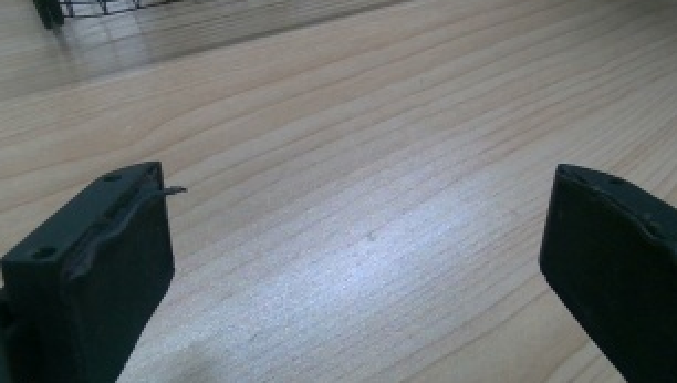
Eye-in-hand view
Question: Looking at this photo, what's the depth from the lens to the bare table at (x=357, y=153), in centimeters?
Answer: roughly 18.1 centimeters

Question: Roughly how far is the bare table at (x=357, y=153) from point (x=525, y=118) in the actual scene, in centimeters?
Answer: roughly 8.1 centimeters

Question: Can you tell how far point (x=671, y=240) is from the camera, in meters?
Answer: roughly 0.072 meters

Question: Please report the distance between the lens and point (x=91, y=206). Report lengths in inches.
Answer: roughly 3.1 inches

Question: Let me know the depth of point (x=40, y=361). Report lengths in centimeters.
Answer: roughly 6.9 centimeters

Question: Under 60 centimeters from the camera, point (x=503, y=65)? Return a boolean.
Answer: true

